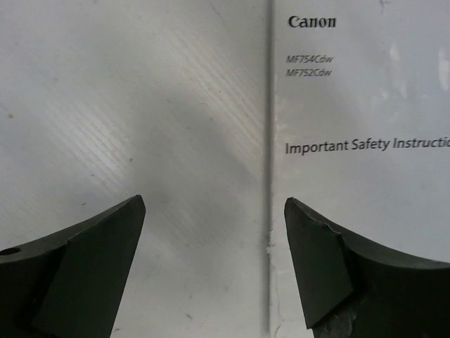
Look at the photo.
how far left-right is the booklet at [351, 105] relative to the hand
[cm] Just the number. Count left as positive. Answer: -9.2
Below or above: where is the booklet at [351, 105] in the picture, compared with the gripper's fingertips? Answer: above
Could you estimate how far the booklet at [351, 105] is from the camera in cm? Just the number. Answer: 18.5
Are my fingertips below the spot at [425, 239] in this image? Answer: no
